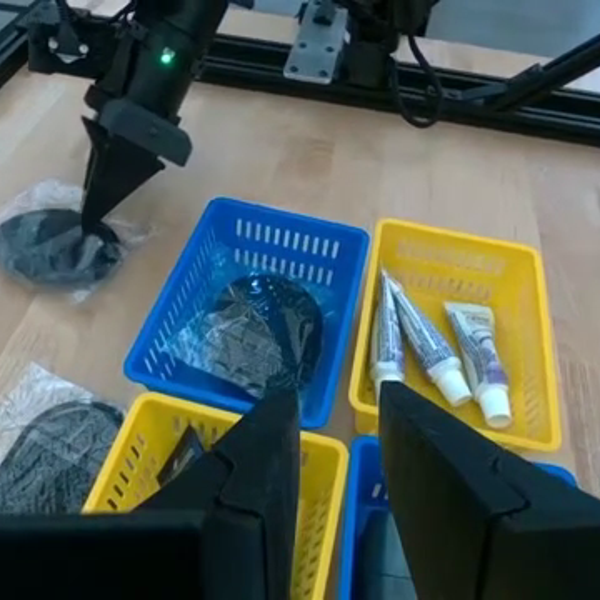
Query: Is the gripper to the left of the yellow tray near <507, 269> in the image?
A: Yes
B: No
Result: A
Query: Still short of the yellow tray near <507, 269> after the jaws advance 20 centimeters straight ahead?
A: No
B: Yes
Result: B
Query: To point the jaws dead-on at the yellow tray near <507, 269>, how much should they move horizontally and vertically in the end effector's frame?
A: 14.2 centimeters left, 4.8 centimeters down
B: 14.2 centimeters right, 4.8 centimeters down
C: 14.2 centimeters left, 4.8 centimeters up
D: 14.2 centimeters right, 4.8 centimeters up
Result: B
